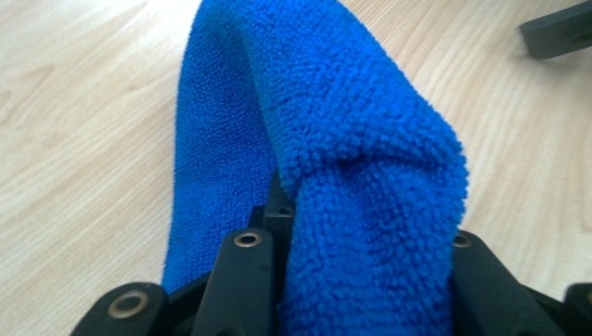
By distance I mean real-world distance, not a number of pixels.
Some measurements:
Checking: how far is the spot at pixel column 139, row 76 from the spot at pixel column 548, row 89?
~0.232 m
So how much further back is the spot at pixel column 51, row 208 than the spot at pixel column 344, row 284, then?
Depth difference is 0.086 m.
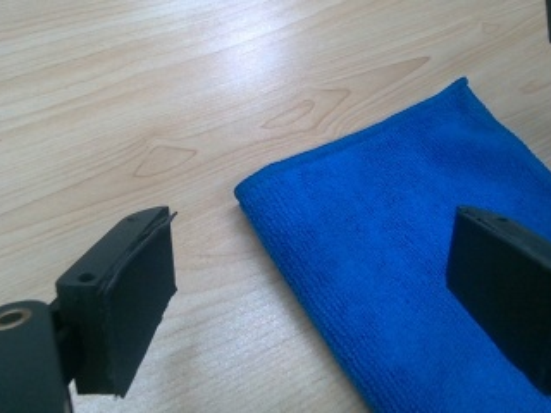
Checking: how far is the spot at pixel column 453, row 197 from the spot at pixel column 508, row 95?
~0.108 m
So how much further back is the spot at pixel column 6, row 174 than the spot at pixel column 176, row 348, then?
Depth difference is 0.027 m.
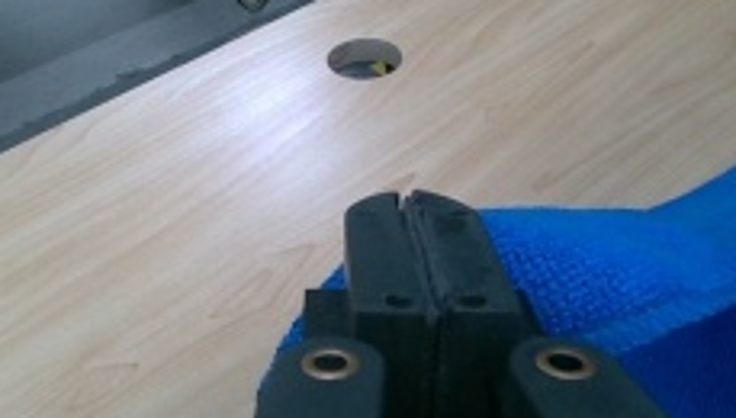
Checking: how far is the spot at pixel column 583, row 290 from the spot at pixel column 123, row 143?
~0.346 m
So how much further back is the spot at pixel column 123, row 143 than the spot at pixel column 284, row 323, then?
Depth difference is 0.098 m.
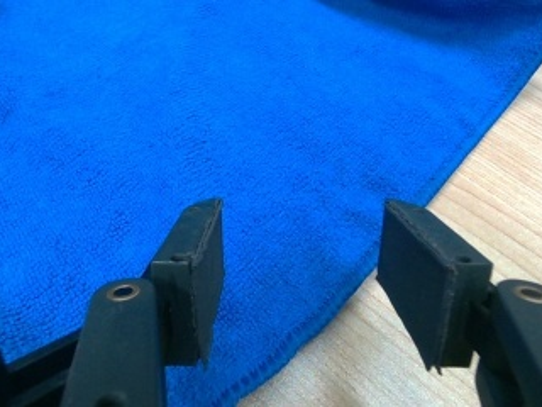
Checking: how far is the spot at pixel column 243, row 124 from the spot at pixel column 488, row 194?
~0.107 m
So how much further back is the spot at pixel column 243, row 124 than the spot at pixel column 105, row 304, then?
Depth difference is 0.097 m.
